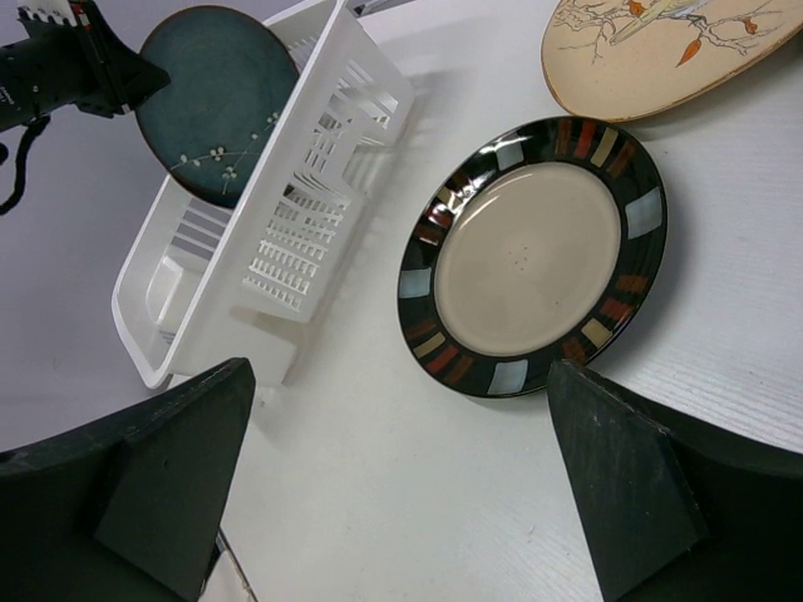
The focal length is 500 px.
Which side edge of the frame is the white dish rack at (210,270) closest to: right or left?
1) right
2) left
2
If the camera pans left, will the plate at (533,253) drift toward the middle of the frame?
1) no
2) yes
1
